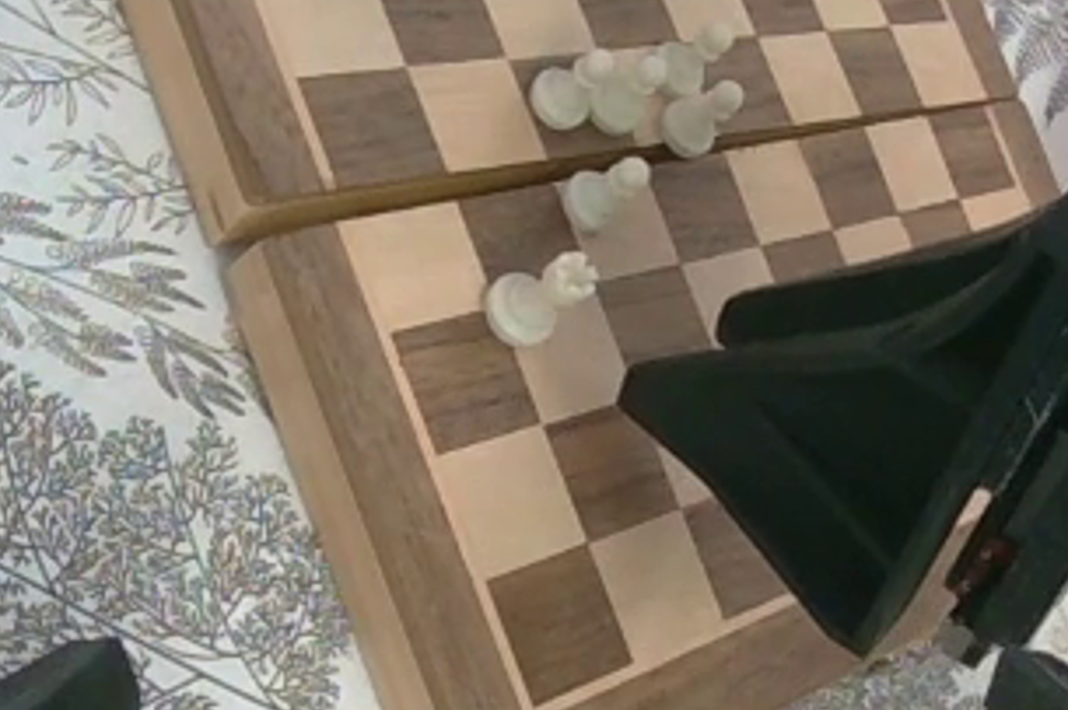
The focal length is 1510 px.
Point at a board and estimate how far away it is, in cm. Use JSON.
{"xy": [337, 43], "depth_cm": 35.1}
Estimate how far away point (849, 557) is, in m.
0.300
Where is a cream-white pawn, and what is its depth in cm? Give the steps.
Pixel: (523, 295)
Edge pixels: (488, 321), (597, 282)
Span in pixels = √((597 - 488)² + (321 - 282)²) = 116 px
Real span ≈ 2.7 cm
Depth = focal length × real span / span in pixels = 1510 × 2.7 / 116 = 35.1 cm
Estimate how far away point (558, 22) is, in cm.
39.3
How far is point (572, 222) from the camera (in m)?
0.377
